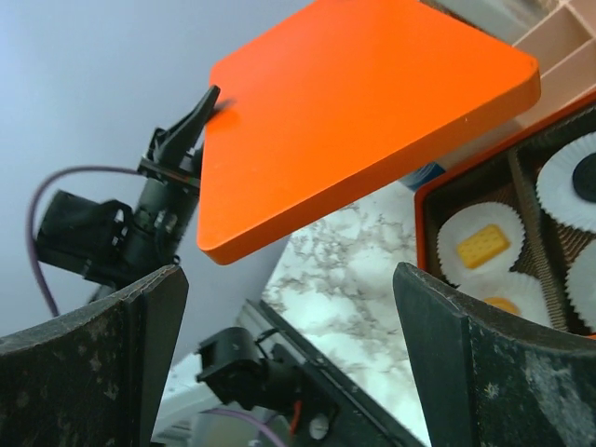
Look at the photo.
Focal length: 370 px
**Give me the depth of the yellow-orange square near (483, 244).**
Estimated at 37.2 cm.

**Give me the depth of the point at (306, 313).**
Estimated at 59.5 cm.

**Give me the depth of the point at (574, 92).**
Estimated at 34.3 cm.

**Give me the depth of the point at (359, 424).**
Estimated at 41.1 cm.

